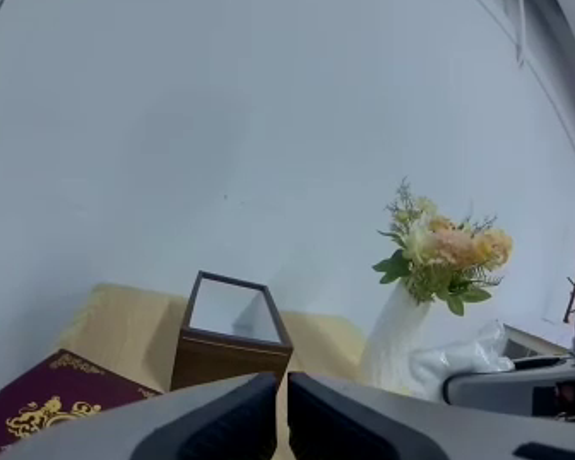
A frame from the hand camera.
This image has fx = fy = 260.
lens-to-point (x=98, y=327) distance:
310 mm
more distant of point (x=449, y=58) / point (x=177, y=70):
point (x=449, y=58)
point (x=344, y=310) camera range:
663 mm
